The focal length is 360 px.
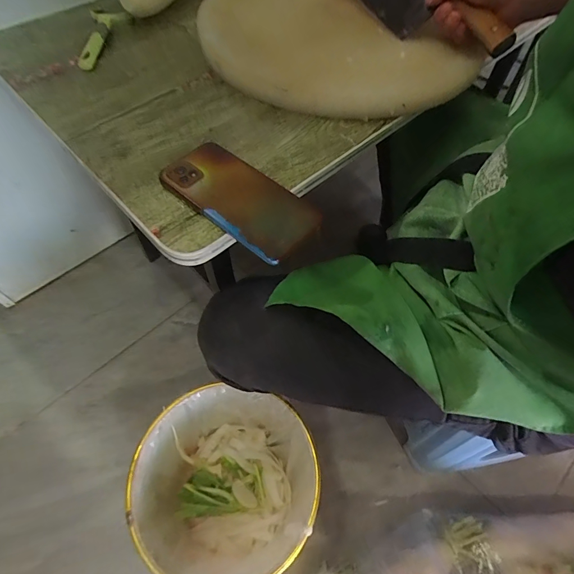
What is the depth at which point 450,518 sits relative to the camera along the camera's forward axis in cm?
62.4

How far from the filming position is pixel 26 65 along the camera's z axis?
1.633ft

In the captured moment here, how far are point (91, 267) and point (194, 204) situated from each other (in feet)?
2.341

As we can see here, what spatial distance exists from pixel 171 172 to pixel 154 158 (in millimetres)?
48

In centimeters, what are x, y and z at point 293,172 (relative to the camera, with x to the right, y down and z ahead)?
(0.7, -12.4, 38.9)

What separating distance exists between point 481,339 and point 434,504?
44.9 centimetres

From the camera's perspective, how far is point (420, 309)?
0.397 metres

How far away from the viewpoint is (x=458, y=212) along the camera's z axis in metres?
0.411

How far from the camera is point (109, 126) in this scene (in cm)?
42.6

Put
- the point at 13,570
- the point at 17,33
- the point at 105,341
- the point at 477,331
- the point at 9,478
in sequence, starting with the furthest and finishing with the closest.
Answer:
1. the point at 105,341
2. the point at 9,478
3. the point at 13,570
4. the point at 17,33
5. the point at 477,331

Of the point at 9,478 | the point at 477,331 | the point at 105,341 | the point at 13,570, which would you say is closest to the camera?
the point at 477,331

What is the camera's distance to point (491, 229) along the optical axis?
311 mm

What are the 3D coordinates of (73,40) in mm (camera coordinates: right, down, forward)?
(-352, -405, 594)

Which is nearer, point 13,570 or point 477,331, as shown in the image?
point 477,331

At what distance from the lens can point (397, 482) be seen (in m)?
0.683

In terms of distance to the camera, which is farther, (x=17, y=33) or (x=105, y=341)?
(x=105, y=341)

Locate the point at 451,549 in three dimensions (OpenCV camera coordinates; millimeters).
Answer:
(268, 428, 588)

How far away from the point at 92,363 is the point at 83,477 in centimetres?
23.5

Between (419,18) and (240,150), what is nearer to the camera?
(240,150)

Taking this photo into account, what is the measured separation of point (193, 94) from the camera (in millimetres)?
465

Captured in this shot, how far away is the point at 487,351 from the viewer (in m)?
0.351

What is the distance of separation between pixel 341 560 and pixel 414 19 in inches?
32.37

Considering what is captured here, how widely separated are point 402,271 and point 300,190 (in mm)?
152
